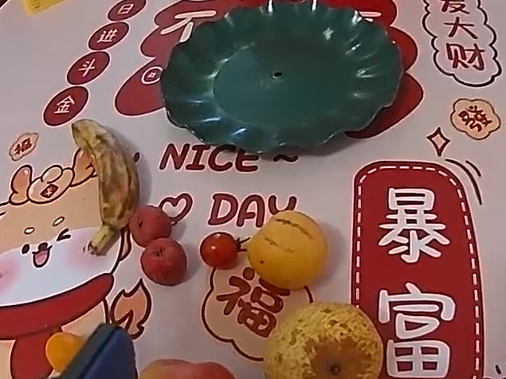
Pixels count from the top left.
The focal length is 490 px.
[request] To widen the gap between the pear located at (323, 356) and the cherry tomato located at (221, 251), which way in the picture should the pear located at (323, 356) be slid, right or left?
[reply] Right
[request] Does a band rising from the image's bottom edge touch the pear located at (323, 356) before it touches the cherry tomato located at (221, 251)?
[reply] Yes
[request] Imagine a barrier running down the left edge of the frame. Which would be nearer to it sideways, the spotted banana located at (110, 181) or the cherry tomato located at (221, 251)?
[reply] The spotted banana
